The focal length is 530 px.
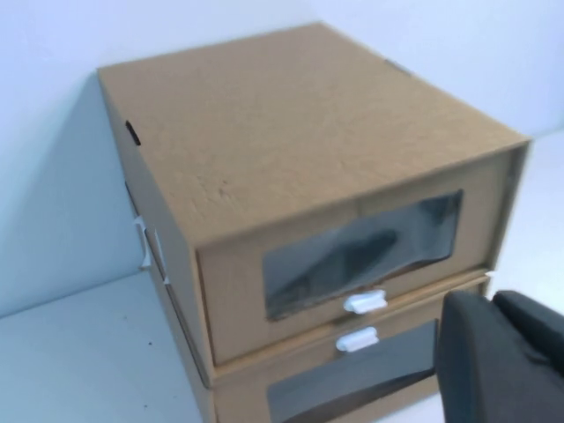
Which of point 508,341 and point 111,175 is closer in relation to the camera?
point 508,341

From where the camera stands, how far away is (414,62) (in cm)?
74.6

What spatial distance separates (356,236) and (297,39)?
0.302 m

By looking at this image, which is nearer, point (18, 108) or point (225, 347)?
point (225, 347)

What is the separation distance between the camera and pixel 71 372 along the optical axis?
2.018 ft

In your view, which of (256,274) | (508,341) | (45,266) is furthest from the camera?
(45,266)

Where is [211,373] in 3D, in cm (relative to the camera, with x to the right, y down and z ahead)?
(-4.8, 11.3, 38.9)

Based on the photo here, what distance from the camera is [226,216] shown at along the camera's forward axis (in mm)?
348

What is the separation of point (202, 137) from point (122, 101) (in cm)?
11.6

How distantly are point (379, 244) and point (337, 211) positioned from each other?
0.211ft

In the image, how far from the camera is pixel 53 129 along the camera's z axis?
58.0cm

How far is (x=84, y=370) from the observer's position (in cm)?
61.6

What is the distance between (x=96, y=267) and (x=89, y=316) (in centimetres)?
6.2

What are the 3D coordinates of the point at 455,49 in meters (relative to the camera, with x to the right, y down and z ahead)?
(0.249, -0.236, 0.762)

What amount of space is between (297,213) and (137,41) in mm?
333

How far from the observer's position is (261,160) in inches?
15.78

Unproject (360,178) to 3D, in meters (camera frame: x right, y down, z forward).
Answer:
(0.058, -0.027, 0.376)

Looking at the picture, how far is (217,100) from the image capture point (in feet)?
1.605

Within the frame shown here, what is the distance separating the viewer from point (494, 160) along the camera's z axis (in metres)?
0.407

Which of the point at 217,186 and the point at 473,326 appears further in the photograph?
the point at 217,186

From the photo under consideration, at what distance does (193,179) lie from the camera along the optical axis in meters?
0.386

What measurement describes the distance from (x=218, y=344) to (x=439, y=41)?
0.557 metres

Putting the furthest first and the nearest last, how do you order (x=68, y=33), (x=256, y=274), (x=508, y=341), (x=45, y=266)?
1. (x=45, y=266)
2. (x=68, y=33)
3. (x=256, y=274)
4. (x=508, y=341)
